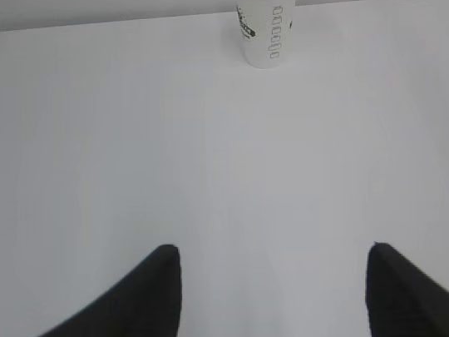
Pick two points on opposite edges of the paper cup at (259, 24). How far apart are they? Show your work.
True size ≈ 6.6 cm
Endpoints: (239, 24), (292, 24)
Apparent size = 292 - 239 = 53 px
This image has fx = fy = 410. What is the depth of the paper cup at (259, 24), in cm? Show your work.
Distance = focal length * true size / apparent size = 410 * 6.6 / 53 = 51.1 cm
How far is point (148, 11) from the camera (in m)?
0.65
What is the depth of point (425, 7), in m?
0.64
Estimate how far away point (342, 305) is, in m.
0.35
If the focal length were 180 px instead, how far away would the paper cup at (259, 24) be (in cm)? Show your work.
Distance = focal length * true size / apparent size = 180 * 6.6 / 53 = 22.4 cm
